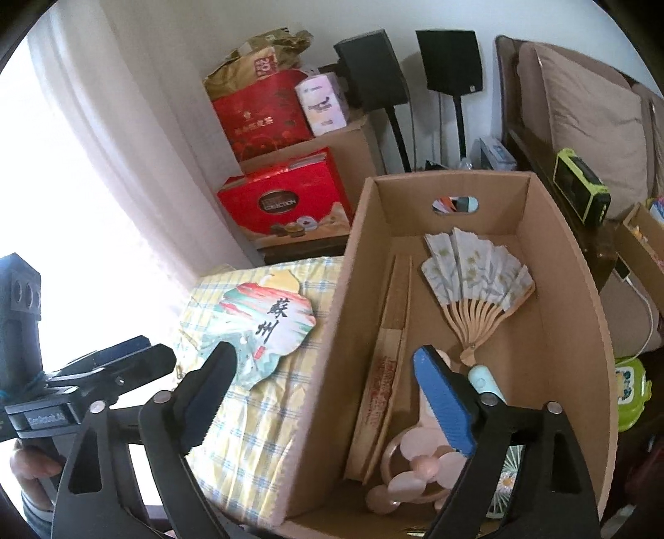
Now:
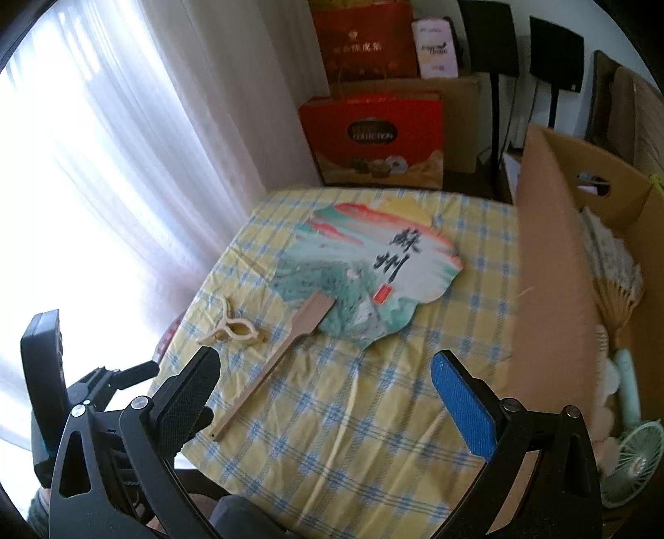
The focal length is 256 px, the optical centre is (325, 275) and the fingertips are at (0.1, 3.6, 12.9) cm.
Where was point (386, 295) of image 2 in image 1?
[261, 353]
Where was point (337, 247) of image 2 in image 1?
[236, 322]
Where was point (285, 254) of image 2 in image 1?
[206, 331]
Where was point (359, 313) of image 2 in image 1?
[246, 367]
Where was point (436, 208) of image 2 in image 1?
[305, 275]
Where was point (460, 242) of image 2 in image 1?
[320, 301]
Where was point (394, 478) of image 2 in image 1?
[273, 472]
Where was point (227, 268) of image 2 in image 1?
[175, 344]
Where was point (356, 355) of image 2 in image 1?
[246, 394]
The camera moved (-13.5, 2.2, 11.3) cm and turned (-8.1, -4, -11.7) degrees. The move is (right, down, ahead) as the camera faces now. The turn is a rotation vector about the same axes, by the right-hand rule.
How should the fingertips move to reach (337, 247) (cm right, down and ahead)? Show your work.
Match in image 1: (236, 322)
Lens distortion: too large to triangulate
Depth by eye ≈ 28.7 cm
Right of the camera = (x - centre x) · depth / focal length = (337 - 325) · 28.7 / 256 = 1.3 cm
Down from the camera = (y - centre y) · depth / focal length = (247 - 275) · 28.7 / 256 = -3.1 cm
From the fingertips = (right, down, depth) - fingertips = (1.3, -3.1, 28.7) - (0.1, 3.6, 12.9) = (1.2, -6.7, 15.8) cm
Is that point where the fingertips would close? no
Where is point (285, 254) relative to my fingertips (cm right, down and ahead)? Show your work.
Match in image 1: (206, 331)
Lens distortion: too large to triangulate
Depth by eye ≈ 30.2 cm
Right of the camera = (x - centre x) · depth / focal length = (285 - 325) · 30.2 / 256 = -4.7 cm
Down from the camera = (y - centre y) · depth / focal length = (254 - 275) · 30.2 / 256 = -2.5 cm
From the fingertips = (right, down, depth) - fingertips = (-4.7, -2.5, 30.2) - (0.1, 3.6, 12.9) = (-4.8, -6.1, 17.3) cm
Is that point where the fingertips would close? no
